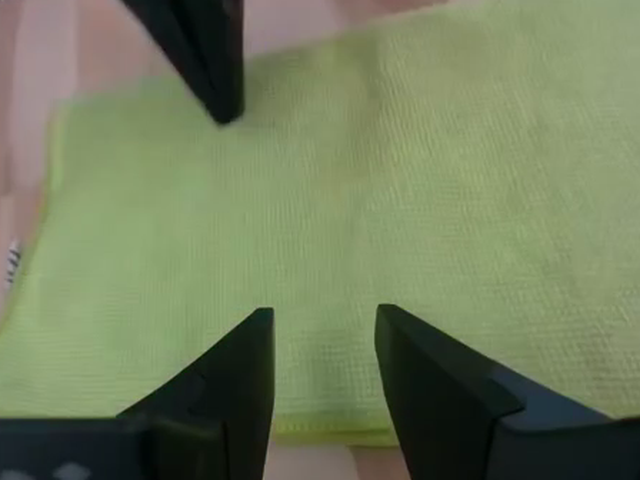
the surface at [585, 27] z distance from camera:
167 mm
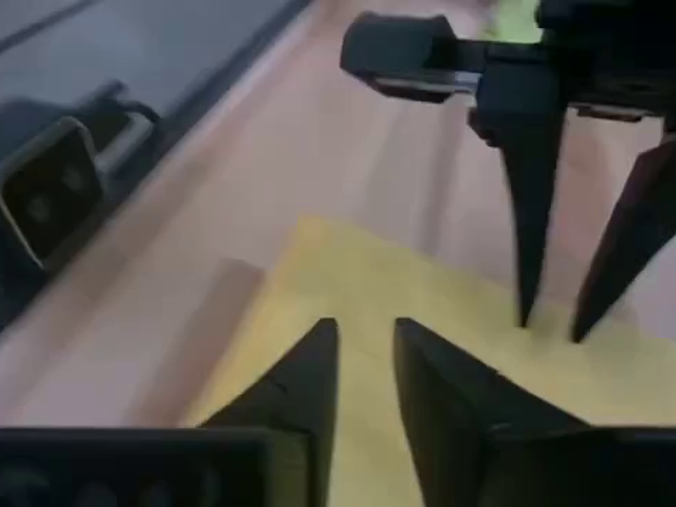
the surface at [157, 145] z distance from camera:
232 mm
